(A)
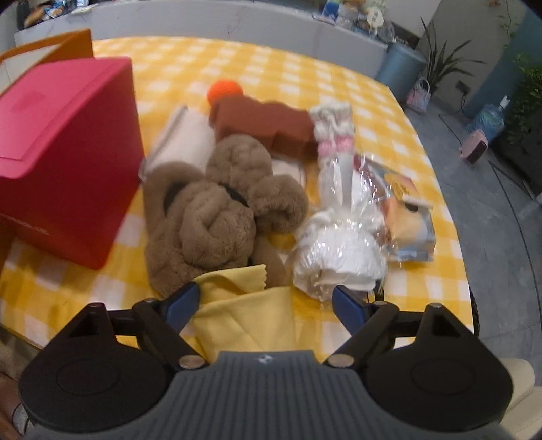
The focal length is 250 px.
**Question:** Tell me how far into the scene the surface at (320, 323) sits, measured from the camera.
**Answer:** approximately 7.5 inches

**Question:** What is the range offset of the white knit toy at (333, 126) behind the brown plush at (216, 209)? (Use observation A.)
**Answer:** approximately 2.0 inches

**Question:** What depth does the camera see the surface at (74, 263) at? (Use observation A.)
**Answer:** approximately 6.5 inches

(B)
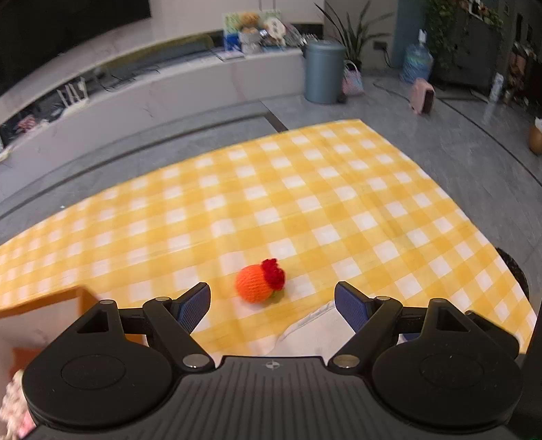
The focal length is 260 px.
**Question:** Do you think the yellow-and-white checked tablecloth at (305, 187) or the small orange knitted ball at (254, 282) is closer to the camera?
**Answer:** the small orange knitted ball

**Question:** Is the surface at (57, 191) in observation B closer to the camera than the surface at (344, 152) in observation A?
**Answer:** no

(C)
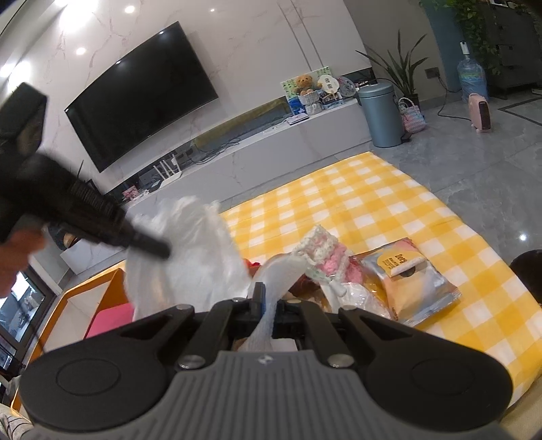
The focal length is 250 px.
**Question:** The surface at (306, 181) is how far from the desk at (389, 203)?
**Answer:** approximately 9.4 inches

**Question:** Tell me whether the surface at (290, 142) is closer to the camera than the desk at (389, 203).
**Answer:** no

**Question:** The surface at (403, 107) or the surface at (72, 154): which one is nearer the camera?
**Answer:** the surface at (403, 107)

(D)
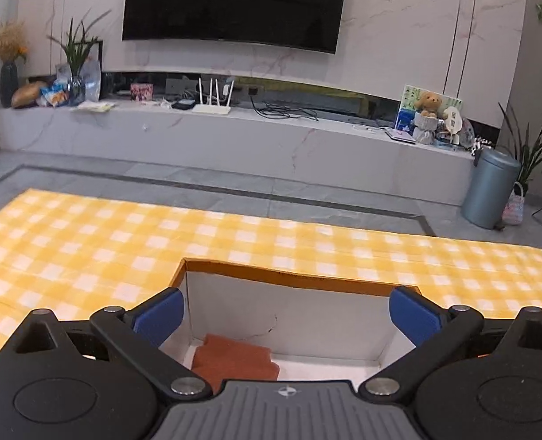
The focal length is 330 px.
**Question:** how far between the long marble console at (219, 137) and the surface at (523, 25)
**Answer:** approximately 81.8 inches

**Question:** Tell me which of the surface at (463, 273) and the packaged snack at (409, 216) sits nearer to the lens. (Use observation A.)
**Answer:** the packaged snack at (409, 216)

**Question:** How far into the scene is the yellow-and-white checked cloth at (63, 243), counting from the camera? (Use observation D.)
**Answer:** approximately 17.1 inches

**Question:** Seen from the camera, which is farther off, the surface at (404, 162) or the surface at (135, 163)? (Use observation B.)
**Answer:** the surface at (135, 163)

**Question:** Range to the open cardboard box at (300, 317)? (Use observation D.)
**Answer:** approximately 11.5 inches

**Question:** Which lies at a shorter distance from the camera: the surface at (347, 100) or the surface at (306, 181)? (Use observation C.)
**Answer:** the surface at (306, 181)

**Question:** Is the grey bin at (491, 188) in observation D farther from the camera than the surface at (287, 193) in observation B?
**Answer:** yes

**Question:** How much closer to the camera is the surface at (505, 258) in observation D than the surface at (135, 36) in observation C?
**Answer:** 31.0 inches

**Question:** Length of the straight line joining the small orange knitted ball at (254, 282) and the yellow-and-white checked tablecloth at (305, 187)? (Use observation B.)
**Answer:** approximately 6.9 inches

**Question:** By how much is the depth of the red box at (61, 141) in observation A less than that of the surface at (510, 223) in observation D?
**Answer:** 60.4 inches

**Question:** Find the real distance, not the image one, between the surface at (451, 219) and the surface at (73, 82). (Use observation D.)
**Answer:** approximately 92.4 inches

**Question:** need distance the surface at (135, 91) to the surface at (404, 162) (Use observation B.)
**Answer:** approximately 57.2 inches

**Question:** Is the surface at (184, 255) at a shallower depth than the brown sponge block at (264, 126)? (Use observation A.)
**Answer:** yes

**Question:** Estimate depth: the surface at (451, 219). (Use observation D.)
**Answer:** approximately 63.5 inches

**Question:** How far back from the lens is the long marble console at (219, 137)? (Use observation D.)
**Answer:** approximately 66.5 inches

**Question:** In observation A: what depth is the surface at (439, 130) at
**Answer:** approximately 56.8 inches

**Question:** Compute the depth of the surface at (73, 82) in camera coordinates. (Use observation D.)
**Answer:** approximately 64.9 inches

